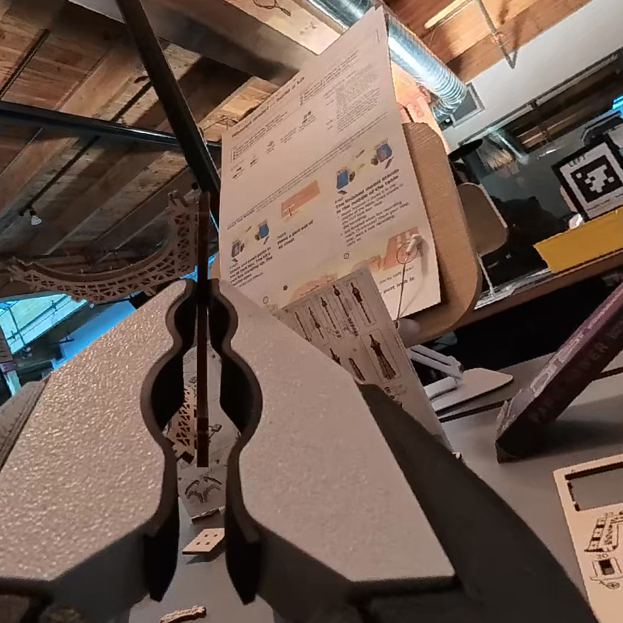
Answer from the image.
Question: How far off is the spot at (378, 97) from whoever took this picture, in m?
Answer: Approximately 0.627 meters

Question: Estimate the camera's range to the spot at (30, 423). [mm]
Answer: Approximately 77 millimeters

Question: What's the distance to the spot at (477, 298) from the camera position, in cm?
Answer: Approximately 49.5 centimeters

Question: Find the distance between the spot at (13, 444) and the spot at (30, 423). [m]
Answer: Approximately 0.005 meters

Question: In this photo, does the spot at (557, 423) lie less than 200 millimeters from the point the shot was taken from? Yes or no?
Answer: No

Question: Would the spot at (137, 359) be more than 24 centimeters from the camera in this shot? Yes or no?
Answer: No

